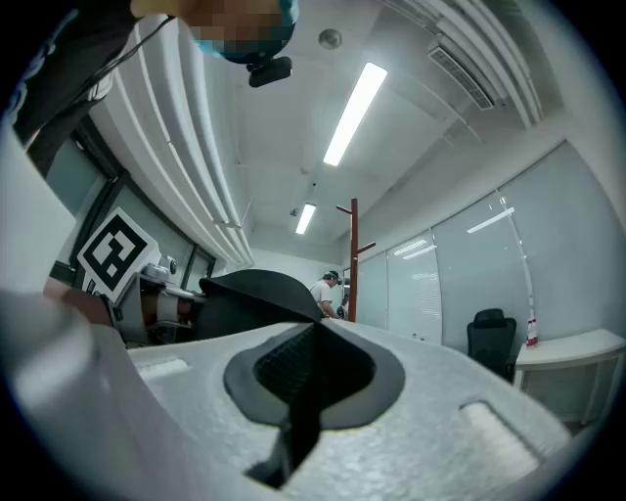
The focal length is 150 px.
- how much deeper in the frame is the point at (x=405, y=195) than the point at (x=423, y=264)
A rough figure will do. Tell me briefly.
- It's 2 ft deeper.
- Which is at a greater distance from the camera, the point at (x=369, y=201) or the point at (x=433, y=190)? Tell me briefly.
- The point at (x=369, y=201), by depth.
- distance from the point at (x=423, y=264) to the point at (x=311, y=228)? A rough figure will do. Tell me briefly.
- They're about 11 ft apart.
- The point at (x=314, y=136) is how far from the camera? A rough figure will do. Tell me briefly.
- The depth is 6 ft.
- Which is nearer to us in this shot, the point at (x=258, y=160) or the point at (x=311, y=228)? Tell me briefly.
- Going with the point at (x=258, y=160).
